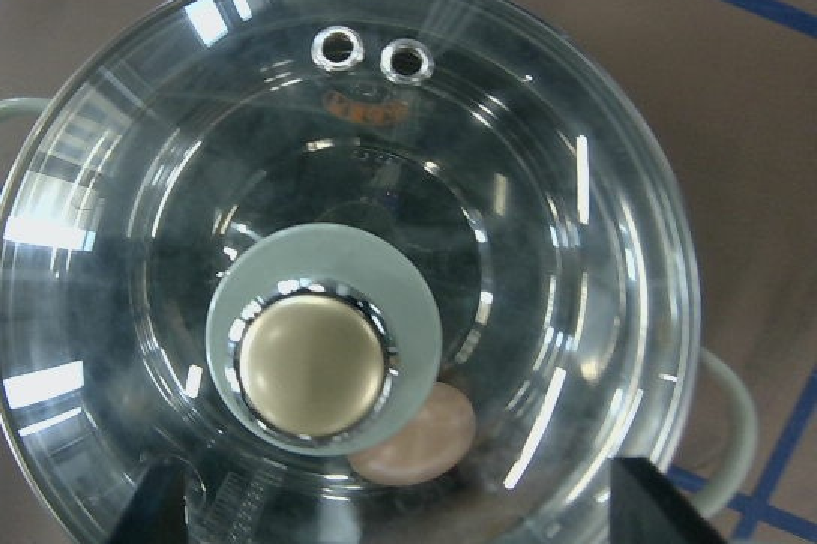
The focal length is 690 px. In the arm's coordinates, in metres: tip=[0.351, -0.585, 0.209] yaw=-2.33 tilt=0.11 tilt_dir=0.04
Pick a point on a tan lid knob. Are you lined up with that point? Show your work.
Tan lid knob: pixel (311, 353)
Spot straight below the gripper: (393, 429)
Gap right in the image: about -0.019 m
Gap up in the image: about 0.026 m
Image right, in the arm's axes = (cos(yaw), sin(yaw)) = (cos(-2.33), sin(-2.33)) = (-0.688, -0.725)
Image up, in the arm's axes = (-sin(yaw), cos(yaw)) = (0.725, -0.688)
Move = gap right * image right + gap up * image up = -0.019 * (-0.688, -0.725) + 0.026 * (0.725, -0.688) = (0.032, -0.004) m
Target = tip + move = (0.351, -0.585) + (0.032, -0.004) = (0.383, -0.589) m
Length of the move = sqrt(0.032^2 + (-0.004)^2) = 0.032 m
Lined up (within 0.02 m)? 0.032 >= 0.02, so no
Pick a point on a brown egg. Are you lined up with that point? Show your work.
Brown egg: pixel (431, 444)
Spot straight below the gripper: (393, 429)
Gap right in the image: about 0.015 m
Gap up in the image: about -0.039 m
Image right, in the arm's axes = (cos(yaw), sin(yaw)) = (cos(-2.33), sin(-2.33)) = (-0.688, -0.725)
Image up, in the arm's axes = (-sin(yaw), cos(yaw)) = (0.725, -0.688)
Move = gap right * image right + gap up * image up = 0.015 * (-0.688, -0.725) + (-0.039) * (0.725, -0.688) = (-0.039, 0.016) m
Target = tip + move = (0.351, -0.585) + (-0.039, 0.016) = (0.312, -0.569) m
Length of the move = sqrt((-0.039)^2 + 0.016^2) = 0.042 m
Lined up (within 0.02 m)? 0.042 >= 0.02, so no
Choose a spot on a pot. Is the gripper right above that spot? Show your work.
Pot: pixel (341, 193)
Spot straight below the gripper: (393, 429)
Gap right in the image: about -0.024 m
Gap up in the image: about 0.069 m
Image right, in the arm's axes = (cos(yaw), sin(yaw)) = (cos(-2.33), sin(-2.33)) = (-0.688, -0.725)
Image up, in the arm's axes = (-sin(yaw), cos(yaw)) = (0.725, -0.688)
Move = gap right * image right + gap up * image up = -0.024 * (-0.688, -0.725) + 0.069 * (0.725, -0.688) = (0.067, -0.030) m
Target = tip + move = (0.351, -0.585) + (0.067, -0.030) = (0.418, -0.615) m
Length of the move = sqrt(0.067^2 + (-0.030)^2) = 0.073 m
Lined up (within 0.02 m)? 0.073 >= 0.02, so no
